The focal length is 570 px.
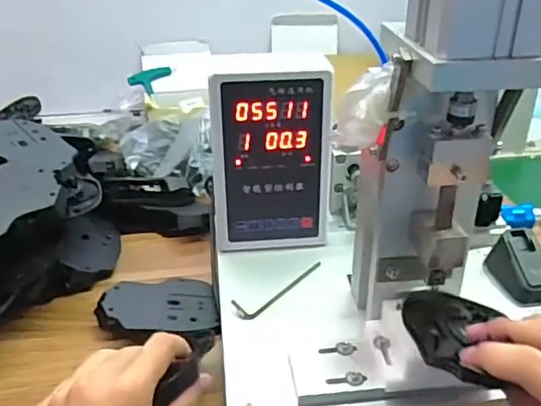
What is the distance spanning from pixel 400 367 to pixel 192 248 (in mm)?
312

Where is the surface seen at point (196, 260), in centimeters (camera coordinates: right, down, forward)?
(-8.2, 6.3, 62.8)

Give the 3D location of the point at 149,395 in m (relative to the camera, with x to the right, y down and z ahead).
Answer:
(-0.071, 0.113, 0.336)

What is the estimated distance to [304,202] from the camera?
54.6 cm

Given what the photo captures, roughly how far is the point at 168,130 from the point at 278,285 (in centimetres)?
38.4

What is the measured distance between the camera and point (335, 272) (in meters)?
0.521

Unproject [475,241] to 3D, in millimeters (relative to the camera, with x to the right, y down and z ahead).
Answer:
(201, 37, 561)

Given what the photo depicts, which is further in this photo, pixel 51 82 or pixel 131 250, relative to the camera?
pixel 51 82

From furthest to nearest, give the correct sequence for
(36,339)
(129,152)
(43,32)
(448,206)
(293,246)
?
(43,32), (129,152), (293,246), (36,339), (448,206)

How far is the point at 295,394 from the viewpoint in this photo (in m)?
0.399

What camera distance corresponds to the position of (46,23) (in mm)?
971

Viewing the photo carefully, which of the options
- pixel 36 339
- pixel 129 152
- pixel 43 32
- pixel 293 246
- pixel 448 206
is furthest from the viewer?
pixel 43 32

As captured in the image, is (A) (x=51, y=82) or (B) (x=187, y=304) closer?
(B) (x=187, y=304)

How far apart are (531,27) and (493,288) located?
282 millimetres

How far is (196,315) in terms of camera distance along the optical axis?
50.2 centimetres

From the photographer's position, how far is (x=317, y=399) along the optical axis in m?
0.396

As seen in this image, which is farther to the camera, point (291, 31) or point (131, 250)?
point (291, 31)

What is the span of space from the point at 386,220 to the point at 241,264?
186 millimetres

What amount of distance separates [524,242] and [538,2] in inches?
10.83

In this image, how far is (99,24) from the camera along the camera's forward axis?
3.309ft

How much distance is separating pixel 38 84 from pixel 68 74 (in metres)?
0.055

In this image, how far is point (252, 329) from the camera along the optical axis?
46.2 centimetres

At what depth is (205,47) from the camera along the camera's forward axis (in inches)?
40.13
